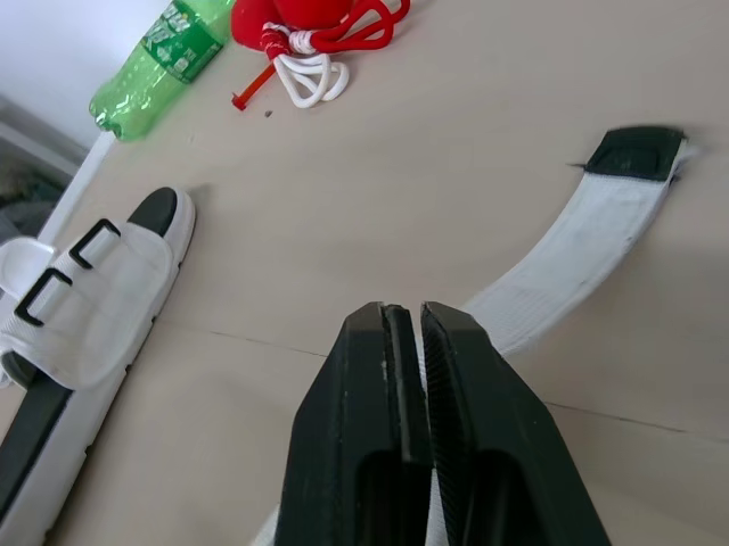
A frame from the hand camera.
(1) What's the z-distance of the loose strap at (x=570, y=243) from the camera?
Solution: 14 centimeters
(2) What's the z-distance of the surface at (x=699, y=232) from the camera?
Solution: 12 centimeters
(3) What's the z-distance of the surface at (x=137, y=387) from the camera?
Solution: 29 centimeters
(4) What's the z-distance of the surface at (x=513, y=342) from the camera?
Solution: 13 centimeters
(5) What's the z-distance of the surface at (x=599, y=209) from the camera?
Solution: 14 centimeters
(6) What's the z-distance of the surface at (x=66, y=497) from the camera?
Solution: 27 centimeters
